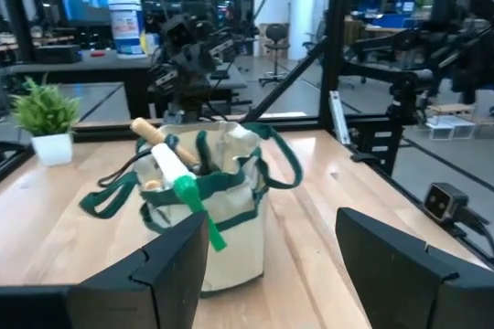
In this image, is the bag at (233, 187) less than 40 centimeters from the tips of the fingers? Return a boolean.
true
Which side would I find the wooden handle at (142, 127) on relative to my fingers, left or right?
left
Looking at this photo, what's the depth of the wooden handle at (142, 127) (centimeters)? Roughly is fine. Number only.
34
